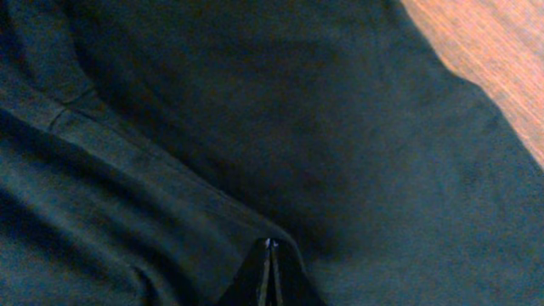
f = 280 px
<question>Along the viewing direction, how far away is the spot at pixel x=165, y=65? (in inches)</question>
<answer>4.9 inches</answer>
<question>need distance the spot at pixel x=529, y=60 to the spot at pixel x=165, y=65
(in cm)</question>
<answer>19.3 centimetres</answer>
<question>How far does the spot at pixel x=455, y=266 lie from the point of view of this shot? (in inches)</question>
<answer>4.7 inches</answer>
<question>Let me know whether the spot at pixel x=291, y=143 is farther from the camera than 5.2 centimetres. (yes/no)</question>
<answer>Yes</answer>
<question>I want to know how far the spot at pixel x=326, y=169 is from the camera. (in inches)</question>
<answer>4.9 inches</answer>
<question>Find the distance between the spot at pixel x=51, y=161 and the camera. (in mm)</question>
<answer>107 millimetres</answer>
